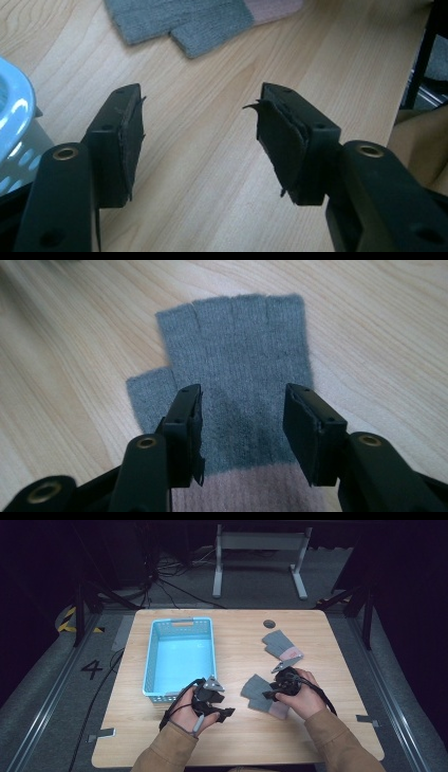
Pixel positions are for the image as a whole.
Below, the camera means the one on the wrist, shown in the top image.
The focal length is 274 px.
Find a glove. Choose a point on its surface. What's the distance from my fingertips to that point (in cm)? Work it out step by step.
Where the fingertips would meet: at (196, 99), depth ≈ 10.8 cm
Glove: at (169, 3), depth ≈ 21.6 cm
Ahead = object depth - fingertip depth = 21.6 - 10.8 = 10.8 cm
Right of the fingertips ≈ -1.6 cm
Down from the fingertips ≈ -8.1 cm
Straight-line distance = √(ahead² + right² + down²) = √(10.8² + (-1.6)² + (-8.1)²) = 13.6 cm
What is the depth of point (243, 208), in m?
0.176
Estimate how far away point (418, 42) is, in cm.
26.1
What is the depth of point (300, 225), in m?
0.178
